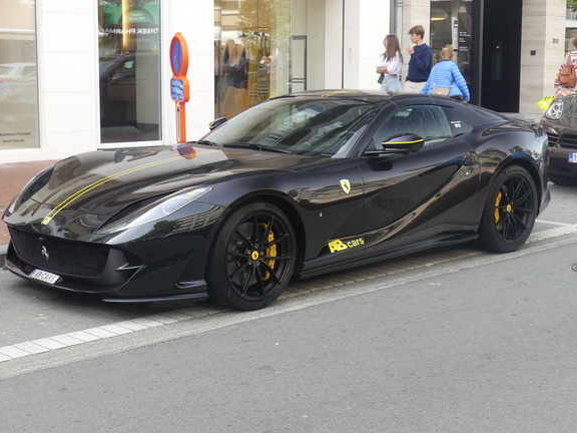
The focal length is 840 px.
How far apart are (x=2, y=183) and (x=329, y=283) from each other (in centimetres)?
536

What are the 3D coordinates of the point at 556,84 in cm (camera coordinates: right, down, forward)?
(432, -212, 1355)

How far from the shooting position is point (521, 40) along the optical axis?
20.4 metres

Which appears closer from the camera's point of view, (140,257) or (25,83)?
(140,257)

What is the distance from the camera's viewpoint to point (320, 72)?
16699mm

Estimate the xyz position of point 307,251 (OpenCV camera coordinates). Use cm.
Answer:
(12, 23, 558)

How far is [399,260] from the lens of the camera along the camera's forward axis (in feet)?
22.7

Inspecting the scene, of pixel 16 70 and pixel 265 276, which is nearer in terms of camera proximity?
pixel 265 276

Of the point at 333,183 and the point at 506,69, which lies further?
the point at 506,69

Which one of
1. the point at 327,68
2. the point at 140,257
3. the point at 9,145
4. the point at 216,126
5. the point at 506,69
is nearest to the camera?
the point at 140,257

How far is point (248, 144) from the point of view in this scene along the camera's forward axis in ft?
20.7

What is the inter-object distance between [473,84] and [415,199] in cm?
1425

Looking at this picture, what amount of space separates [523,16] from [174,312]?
56.0ft

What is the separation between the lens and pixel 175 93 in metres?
9.99

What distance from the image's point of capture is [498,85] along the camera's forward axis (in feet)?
69.3

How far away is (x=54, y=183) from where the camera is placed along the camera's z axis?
566cm

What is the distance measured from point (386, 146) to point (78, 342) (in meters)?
2.54

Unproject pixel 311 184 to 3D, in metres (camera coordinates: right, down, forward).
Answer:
(0.15, -0.21, 5.59)

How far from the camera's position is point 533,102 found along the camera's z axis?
20186 millimetres

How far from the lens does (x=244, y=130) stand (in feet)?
21.7

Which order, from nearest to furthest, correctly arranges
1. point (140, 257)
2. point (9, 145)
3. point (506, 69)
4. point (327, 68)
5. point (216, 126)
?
point (140, 257)
point (216, 126)
point (9, 145)
point (327, 68)
point (506, 69)

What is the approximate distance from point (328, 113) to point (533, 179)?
210 centimetres

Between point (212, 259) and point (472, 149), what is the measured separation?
2.64 metres
